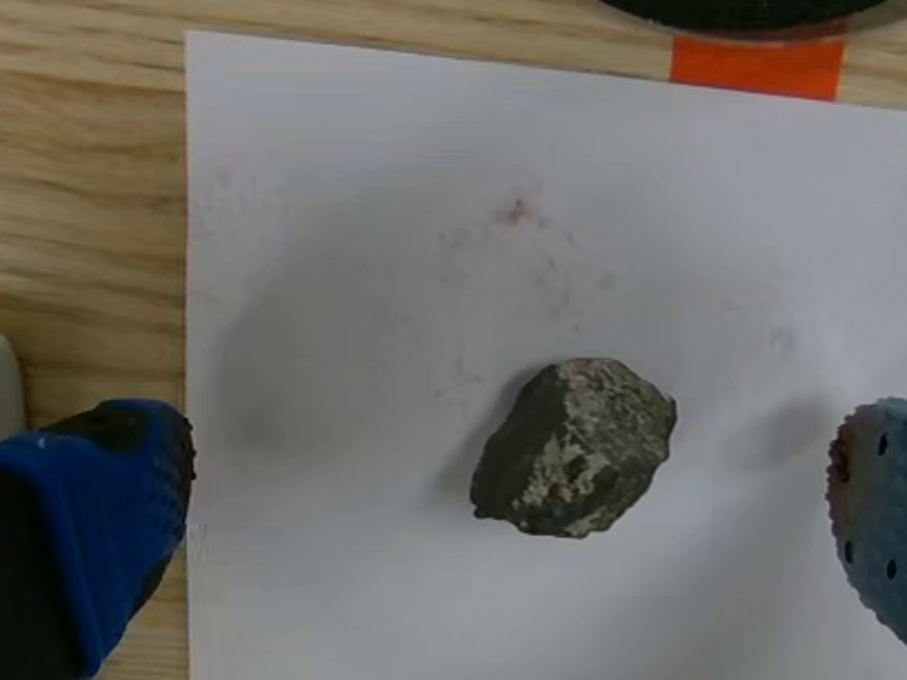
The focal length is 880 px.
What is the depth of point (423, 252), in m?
0.11
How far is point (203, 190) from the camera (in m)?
0.11
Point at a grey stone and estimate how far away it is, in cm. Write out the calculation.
Pixel: (576, 450)
Endpoints: (510, 414), (639, 498)
Size in the image = sqrt((639 - 510)^2 + (498 - 414)^2) = 154 px
Actual size: about 1.9 cm
Distance = focal length * actual size / size in the image = 880 * 1.9 / 154 = 10.9 cm
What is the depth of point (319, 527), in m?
0.13
